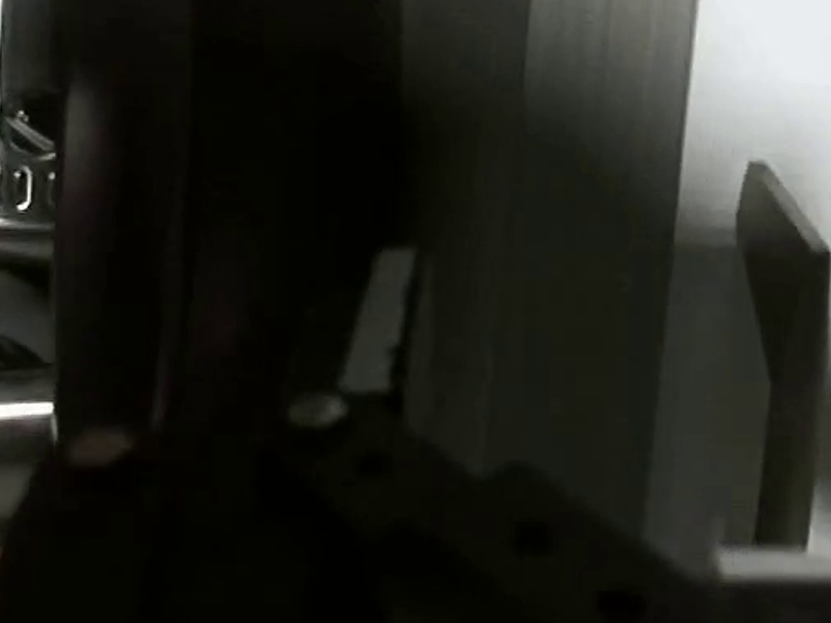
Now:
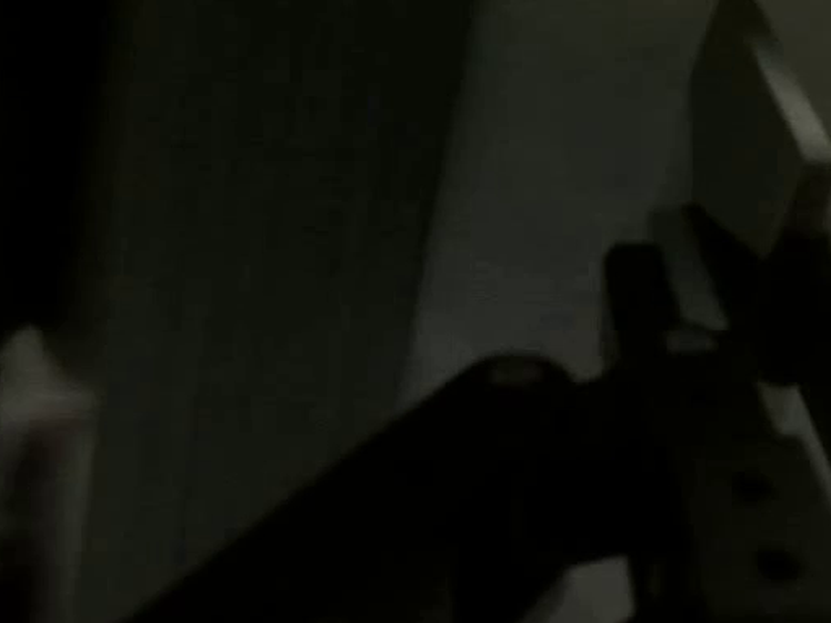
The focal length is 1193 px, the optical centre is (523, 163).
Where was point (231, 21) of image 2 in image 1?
[551, 222]
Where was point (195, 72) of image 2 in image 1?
[533, 255]
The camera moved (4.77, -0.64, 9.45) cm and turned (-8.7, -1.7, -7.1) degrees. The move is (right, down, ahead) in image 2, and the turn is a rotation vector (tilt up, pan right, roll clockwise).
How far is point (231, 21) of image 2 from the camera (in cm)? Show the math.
Same point in image 1: (551, 222)
Lens distortion: small
With the camera's turn undone = (551, 222) rotated by (8.7, 1.7, 7.1) degrees = (590, 46)
Parallax in x = 590 - 231 = 359 px
Pixels from centre = 590 - 523 = 67 px
Depth = (focal length × move right - pixels from centre × move ahead) / parallax = (1193 × 4.77 - 67 × 9.45) / 359 = (5690.61 - 633.15) / 359 = 5057.46 / 359 = 14.1 cm
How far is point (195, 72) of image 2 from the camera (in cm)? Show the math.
Same point in image 1: (533, 255)
Lens distortion: small
With the camera's turn undone = (533, 255) rotated by (8.7, 1.7, 7.1) degrees = (568, 77)
Parallax in x = 568 - 195 = 373 px
Pixels from centre = 568 - 523 = 45 px
Depth = (focal length × move right - pixels from centre × move ahead) / parallax = (1193 × 4.77 - 45 × 9.45) / 373 = (5690.61 - 425.25) / 373 = 5265.36 / 373 = 14.1 cm
